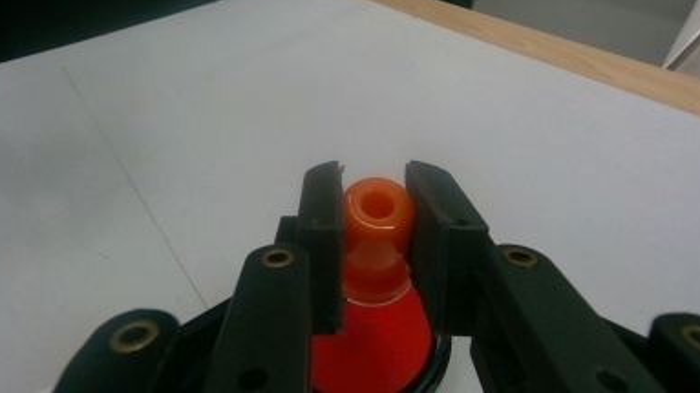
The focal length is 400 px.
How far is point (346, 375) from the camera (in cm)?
13.6
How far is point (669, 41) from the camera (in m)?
1.296
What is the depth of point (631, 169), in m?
0.219
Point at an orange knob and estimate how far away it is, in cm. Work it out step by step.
Position in the image: (379, 211)
Edge pixels: (379, 178), (379, 304)
Span in pixels = 304 - 178 = 126 px
Physical span ~ 3.1 cm
Depth = focal length * physical span / span in pixels = 400 * 3.1 / 126 = 9.8 cm
